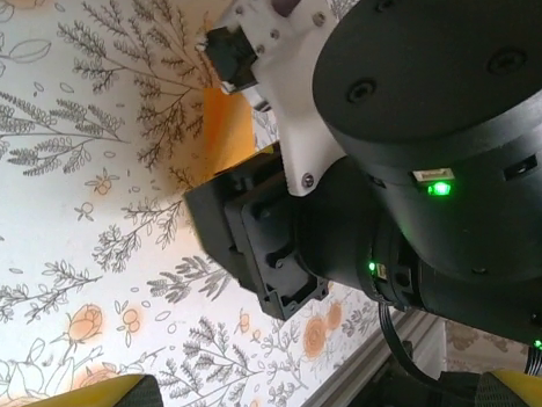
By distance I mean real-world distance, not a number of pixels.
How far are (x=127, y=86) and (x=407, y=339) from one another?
20.53 inches

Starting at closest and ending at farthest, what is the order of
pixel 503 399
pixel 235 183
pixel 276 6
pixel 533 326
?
pixel 503 399
pixel 533 326
pixel 276 6
pixel 235 183

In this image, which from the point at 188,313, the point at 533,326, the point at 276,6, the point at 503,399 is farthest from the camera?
the point at 188,313

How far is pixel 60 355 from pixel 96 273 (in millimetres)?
42

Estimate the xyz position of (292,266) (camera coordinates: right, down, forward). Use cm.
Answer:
(1.0, 2.7, 19.6)

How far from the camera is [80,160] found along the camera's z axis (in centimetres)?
23.2

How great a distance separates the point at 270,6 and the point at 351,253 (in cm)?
9.8

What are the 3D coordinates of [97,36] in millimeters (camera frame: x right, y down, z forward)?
(-87, -84, 240)

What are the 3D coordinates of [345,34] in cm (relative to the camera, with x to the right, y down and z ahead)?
(1.8, -4.1, 11.0)

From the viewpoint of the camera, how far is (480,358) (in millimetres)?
749

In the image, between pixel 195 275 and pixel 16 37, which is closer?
pixel 16 37

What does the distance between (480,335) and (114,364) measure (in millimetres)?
691

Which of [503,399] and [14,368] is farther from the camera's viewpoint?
[14,368]

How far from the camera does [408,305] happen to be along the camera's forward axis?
0.17 metres

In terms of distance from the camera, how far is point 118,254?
24.8 cm

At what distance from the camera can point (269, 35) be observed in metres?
0.17

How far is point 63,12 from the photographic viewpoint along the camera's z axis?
0.742 feet

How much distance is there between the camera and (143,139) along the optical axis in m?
0.26

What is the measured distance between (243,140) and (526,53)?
0.25m

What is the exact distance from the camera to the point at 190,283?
0.29 m

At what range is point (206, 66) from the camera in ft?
0.99

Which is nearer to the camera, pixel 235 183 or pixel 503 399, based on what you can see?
pixel 503 399

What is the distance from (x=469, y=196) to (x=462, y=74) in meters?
0.02
